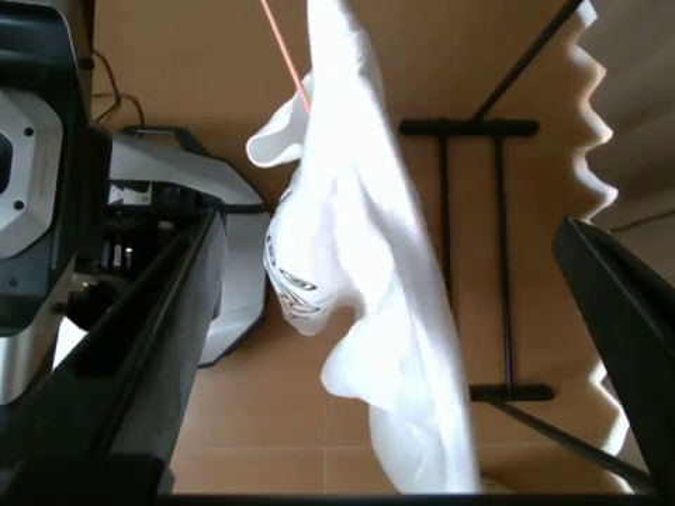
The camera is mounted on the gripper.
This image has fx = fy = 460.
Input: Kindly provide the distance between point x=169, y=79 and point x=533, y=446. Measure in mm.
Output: Approximately 1462 millimeters.
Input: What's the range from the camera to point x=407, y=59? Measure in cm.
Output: Approximately 135.7 centimeters.
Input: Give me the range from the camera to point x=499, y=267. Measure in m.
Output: Approximately 1.287 meters.
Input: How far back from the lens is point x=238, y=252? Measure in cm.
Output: Approximately 102.5 centimeters.
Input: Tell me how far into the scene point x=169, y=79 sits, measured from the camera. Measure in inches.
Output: Approximately 51.1 inches.
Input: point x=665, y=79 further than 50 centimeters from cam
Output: Yes.
